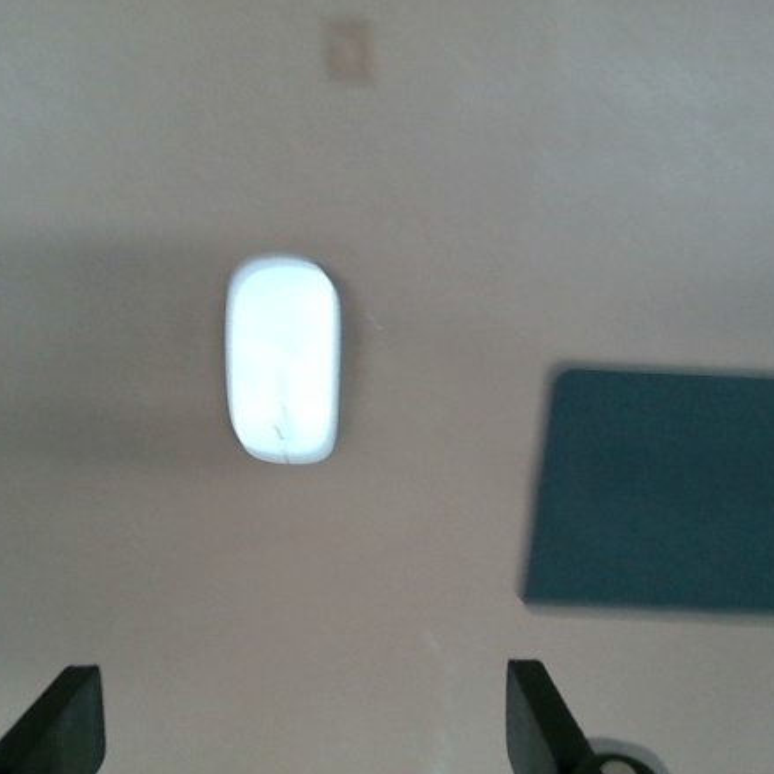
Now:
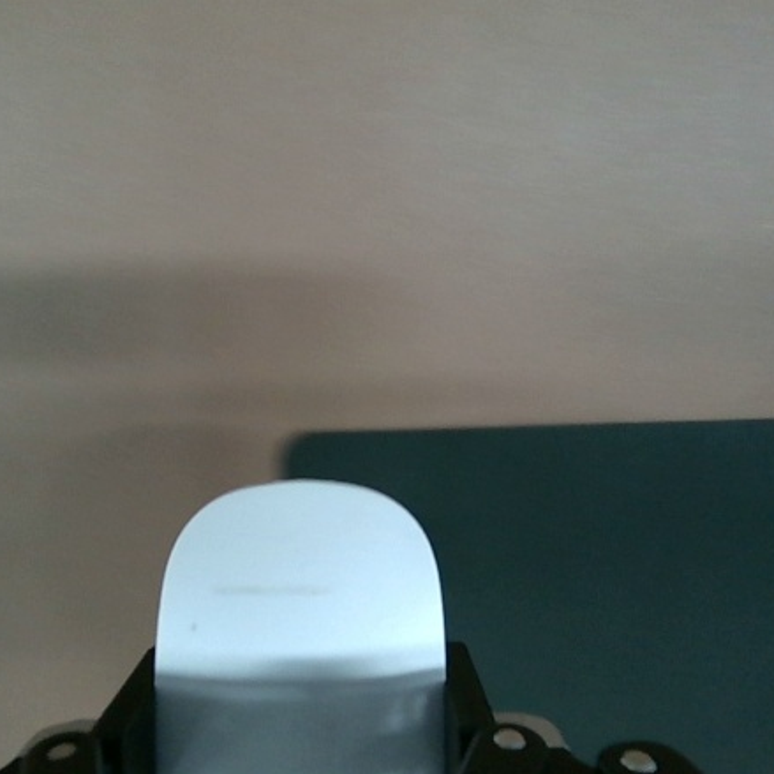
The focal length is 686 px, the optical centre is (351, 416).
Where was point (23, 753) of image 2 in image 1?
on the gripper
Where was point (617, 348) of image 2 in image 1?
[772, 324]
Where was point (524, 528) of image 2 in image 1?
[697, 434]
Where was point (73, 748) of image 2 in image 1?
on the gripper
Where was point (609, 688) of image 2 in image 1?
[734, 544]
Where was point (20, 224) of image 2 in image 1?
[424, 223]
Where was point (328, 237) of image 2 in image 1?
[609, 244]
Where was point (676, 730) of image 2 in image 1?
[772, 576]
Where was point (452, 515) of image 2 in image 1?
[654, 423]
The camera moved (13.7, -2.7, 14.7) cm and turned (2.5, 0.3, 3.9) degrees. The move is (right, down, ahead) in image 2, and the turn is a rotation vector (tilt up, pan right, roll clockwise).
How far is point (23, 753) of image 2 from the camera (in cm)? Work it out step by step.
Match in image 1: it moves with the camera, so can't triangulate
Estimated depth ≈ 11.3 cm
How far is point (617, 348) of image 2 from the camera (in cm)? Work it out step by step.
Match in image 1: (772, 324)
Lens distortion: small
With the camera's turn undone = (772, 324) rotated by (-2.5, -0.3, -3.9) degrees = (759, 327)
Parallax in x = 759 - 617 = 142 px
Pixels from centre = 759 - 351 = 408 px
Depth = (focal length · move right - pixels from centre · move ahead) / parallax = (686 · 13.7 - 408 · 14.7) / 142 = (9398.2 - 5997.6) / 142 = 3400.6 / 142 = 23.9 cm
